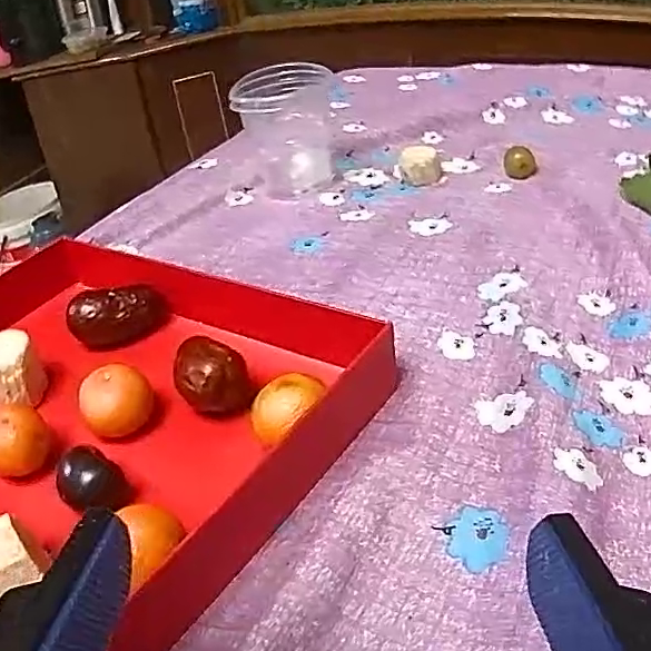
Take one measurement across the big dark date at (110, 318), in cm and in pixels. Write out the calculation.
Physical size ≈ 5.4 cm
Opposite edges: (67, 323), (167, 312)
Apparent size = sqrt((167 - 67)^2 + (323 - 312)^2) = 101 px
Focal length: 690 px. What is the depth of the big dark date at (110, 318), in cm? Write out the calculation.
Depth = focal length * physical size / apparent size = 690 * 5.4 / 101 = 36.9 cm
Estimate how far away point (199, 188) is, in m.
0.521
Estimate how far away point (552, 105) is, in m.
0.587
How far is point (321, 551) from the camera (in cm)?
23.2
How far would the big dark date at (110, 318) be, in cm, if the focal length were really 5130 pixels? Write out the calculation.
Depth = focal length * physical size / apparent size = 5130 * 5.4 / 101 = 274.3 cm
